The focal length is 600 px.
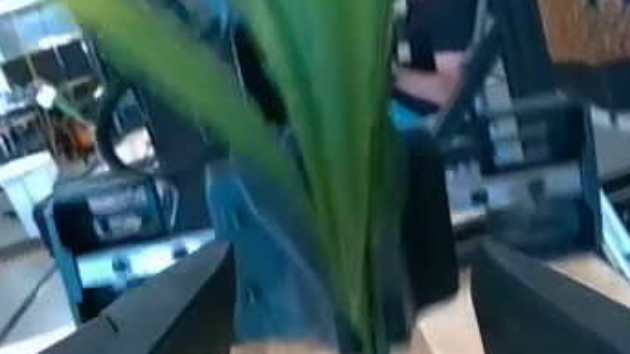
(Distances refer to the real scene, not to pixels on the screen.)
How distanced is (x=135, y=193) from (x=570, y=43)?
330.8 centimetres

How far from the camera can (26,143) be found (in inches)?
208.75

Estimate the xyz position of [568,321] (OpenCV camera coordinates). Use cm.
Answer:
(3.2, 1.8, 7.6)

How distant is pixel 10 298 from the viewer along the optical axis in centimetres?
369.6

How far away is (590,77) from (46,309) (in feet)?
10.523

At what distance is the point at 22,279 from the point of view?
394.1 centimetres

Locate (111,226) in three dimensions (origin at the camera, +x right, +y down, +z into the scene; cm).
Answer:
(-6.8, 1.6, 19.8)

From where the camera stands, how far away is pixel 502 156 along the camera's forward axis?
20.3 cm

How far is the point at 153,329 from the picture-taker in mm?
70

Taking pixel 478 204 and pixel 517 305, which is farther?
pixel 478 204

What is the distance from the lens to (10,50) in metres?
5.074

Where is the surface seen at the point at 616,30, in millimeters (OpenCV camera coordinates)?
(1454, -711, 2874)

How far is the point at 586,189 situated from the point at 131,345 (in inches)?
6.84

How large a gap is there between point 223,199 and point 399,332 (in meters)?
0.062

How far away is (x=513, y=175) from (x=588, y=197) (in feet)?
0.083

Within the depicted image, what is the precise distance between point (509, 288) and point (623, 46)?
126.27 inches

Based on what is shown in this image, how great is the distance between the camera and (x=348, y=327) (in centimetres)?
12.7

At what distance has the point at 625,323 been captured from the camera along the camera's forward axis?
0.075m

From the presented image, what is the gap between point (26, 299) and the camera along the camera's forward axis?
3564 millimetres
